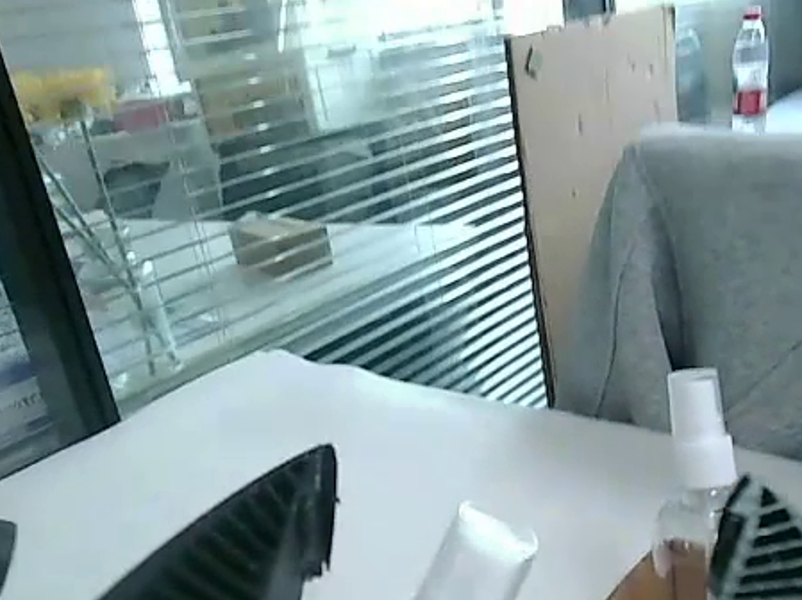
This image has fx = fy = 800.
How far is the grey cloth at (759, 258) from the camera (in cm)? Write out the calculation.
Real size ≈ 19.5 cm
Edge pixels: (758, 449), (760, 137)
Size in pixels = √((760 - 758)² + (449 - 137)²) = 312 px
Distance = focal length · real size / size in pixels = 800 · 19.5 / 312 = 50.0 cm
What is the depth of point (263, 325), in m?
0.981
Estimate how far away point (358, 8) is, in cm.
100.2
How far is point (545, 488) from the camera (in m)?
0.518
